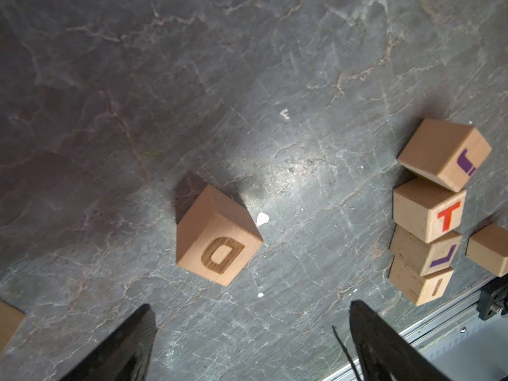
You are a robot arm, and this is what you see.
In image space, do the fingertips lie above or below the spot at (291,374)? Above
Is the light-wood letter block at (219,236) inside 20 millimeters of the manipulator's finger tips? No
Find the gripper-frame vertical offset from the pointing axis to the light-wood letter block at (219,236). 28 millimeters up
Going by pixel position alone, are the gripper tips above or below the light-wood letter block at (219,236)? Below
